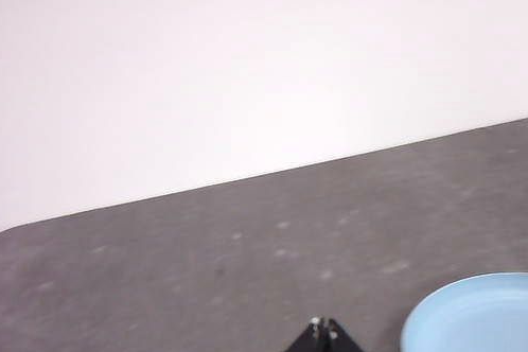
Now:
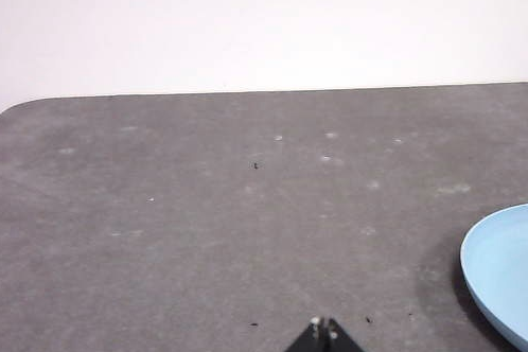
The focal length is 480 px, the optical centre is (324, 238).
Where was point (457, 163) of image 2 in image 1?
[395, 238]
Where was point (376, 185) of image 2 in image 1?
[329, 274]
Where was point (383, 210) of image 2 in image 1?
[336, 301]
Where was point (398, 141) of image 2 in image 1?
[342, 222]
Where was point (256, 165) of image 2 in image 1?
[220, 271]
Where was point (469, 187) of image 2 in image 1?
[407, 263]
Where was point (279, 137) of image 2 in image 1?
[237, 235]
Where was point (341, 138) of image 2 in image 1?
[292, 227]
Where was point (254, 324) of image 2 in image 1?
out of view
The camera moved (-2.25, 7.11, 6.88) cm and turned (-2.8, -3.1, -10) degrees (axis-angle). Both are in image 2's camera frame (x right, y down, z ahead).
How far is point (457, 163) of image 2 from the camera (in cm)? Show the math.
In image 1: (395, 238)
Lens distortion: small
Without the rotation = (395, 238) rotated by (2.8, 3.1, 10) degrees = (423, 229)
Disparity in y = 229 - 163 = 66 px
Pixels from centre = 229 - 238 = -9 px
Depth = (focal length · move down - pixels from centre · move ahead) / disparity = (480 · 7.11 - (-9) · 6.88) / 66 = (3412.8 - (-61.92)) / 66 = 3474.72 / 66 = 52.6 cm
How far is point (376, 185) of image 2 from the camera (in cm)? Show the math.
In image 1: (329, 274)
Lens distortion: small
Without the rotation = (329, 274) rotated by (2.8, 3.1, 10) degrees = (351, 253)
Disparity in y = 253 - 185 = 68 px
Pixels from centre = 253 - 238 = 15 px
Depth = (focal length · move down - pixels from centre · move ahead) / disparity = (480 · 7.11 - 15 · 6.88) / 68 = (3412.8 - 103.2) / 68 = 3309.6 / 68 = 48.7 cm
